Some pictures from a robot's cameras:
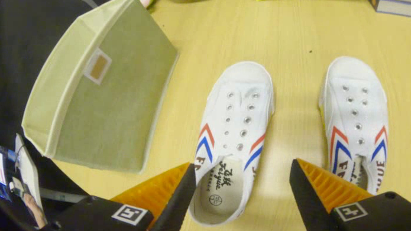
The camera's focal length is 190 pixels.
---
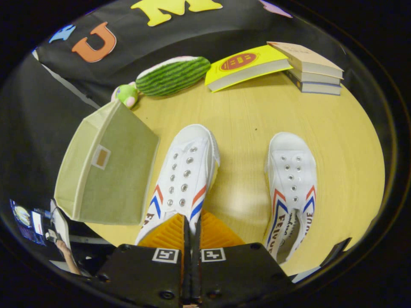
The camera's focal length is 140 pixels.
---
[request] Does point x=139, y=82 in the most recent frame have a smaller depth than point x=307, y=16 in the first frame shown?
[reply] No
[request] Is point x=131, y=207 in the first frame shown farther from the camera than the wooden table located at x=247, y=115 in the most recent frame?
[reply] No
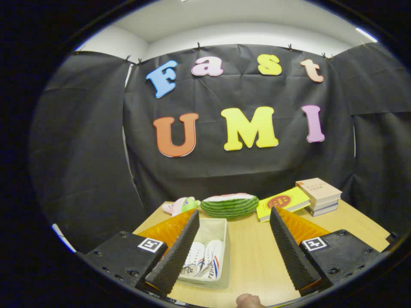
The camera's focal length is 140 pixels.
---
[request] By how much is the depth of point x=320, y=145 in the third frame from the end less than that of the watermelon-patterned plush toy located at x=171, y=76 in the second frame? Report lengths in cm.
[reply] 17.4 centimeters
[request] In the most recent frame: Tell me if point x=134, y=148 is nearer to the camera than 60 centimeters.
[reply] No
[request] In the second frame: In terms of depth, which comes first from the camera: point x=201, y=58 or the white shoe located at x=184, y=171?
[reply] The white shoe located at x=184, y=171
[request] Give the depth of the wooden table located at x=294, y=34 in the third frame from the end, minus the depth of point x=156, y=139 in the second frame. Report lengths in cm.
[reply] -7.5 centimeters
